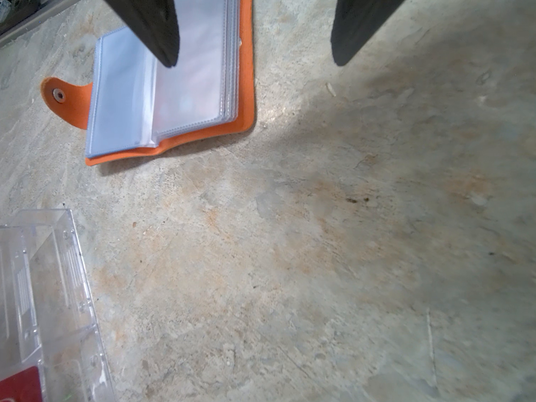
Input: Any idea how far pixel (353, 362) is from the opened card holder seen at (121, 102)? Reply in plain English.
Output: Just about 20.1cm.
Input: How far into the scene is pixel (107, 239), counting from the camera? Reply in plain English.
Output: Roughly 17.5cm from the viewpoint.
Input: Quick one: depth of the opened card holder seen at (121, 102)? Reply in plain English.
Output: 16.5cm, roughly.
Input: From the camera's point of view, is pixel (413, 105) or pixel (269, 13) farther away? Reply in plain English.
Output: Farther: pixel (269, 13)
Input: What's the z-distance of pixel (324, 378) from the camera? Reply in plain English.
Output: That's 10.4cm.
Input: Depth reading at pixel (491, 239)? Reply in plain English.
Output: Depth: 8.7cm.
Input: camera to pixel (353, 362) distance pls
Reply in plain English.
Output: I'd say 10.0cm.
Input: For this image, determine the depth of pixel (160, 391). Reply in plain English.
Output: I'd estimate 13.8cm.
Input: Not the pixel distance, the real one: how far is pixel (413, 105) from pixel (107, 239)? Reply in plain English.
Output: 20.7cm
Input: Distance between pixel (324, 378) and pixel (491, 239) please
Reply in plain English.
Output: 8.0cm or so.
